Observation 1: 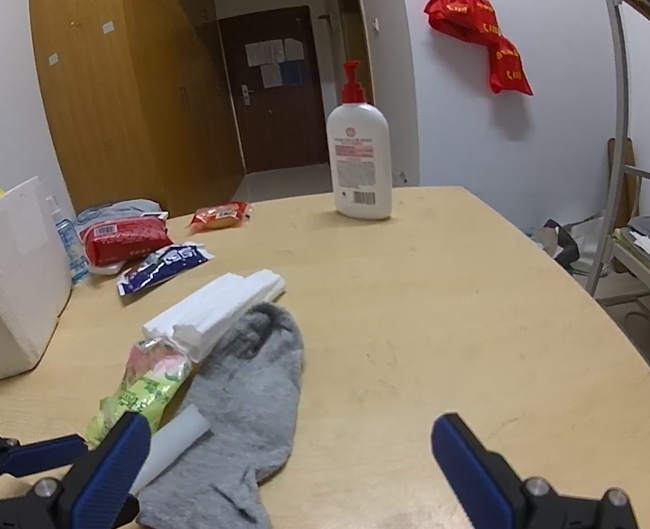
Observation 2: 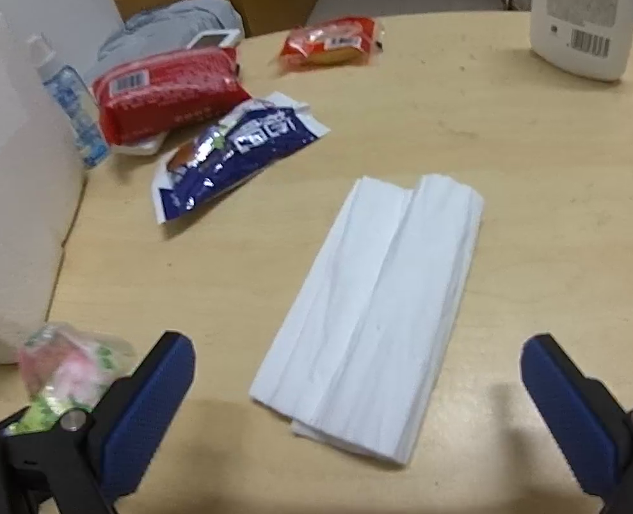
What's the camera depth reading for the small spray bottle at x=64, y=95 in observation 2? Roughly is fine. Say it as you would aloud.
Twenty-five centimetres

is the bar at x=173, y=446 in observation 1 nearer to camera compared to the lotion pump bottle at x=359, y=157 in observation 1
Yes

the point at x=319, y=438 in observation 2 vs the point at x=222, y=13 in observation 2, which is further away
The point at x=222, y=13 in observation 2

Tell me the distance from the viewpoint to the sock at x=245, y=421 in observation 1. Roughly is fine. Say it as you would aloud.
Seventeen centimetres

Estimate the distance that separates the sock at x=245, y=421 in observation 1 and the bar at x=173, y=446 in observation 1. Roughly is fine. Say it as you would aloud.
Four centimetres

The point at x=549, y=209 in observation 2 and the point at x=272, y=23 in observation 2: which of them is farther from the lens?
The point at x=272, y=23 in observation 2

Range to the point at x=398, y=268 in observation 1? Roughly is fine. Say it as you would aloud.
Thirty-two centimetres

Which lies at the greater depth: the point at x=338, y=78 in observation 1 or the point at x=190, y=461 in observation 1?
The point at x=338, y=78 in observation 1

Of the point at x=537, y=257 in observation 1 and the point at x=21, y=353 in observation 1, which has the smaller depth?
The point at x=21, y=353 in observation 1

